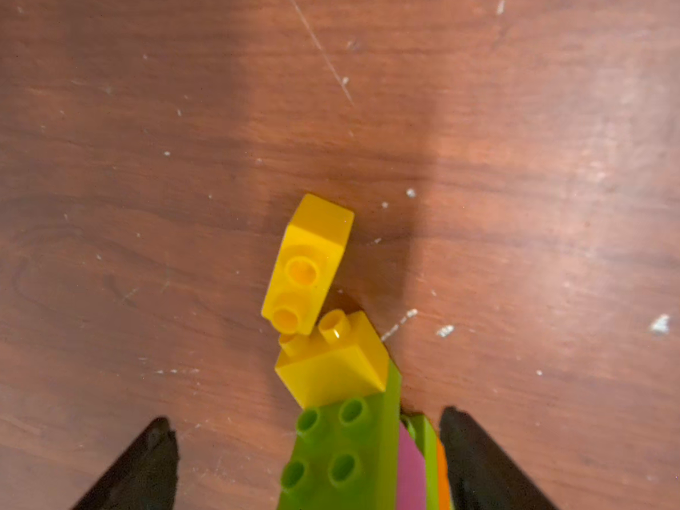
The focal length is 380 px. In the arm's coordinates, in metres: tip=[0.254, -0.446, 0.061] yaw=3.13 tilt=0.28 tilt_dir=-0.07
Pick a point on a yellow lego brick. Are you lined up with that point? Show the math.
Yellow lego brick: pixel (316, 235)
Spot straight below the gripper: (335, 352)
Offset right in the image ≈ -0.006 m
Offset up in the image ≈ 0.036 m
Image right, in the arm's axes = (cos(yaw), sin(yaw)) = (cos(3.13), sin(3.13)) = (-1.000, 0.012)
Image up, in the arm's axes = (-sin(yaw), cos(yaw)) = (-0.012, -1.000)
Move = offset right × image right + offset up × image up = -0.006 × (-1.000, 0.012) + 0.036 × (-0.012, -1.000) = (0.006, -0.036) m
Target = tip + move = (0.254, -0.446) + (0.006, -0.036) = (0.260, -0.482) m
Distance to move = √(0.006² + (-0.036)²) = 0.036 m
Lined up (within 0.02 m)? 0.036 ≥ 0.02, so no
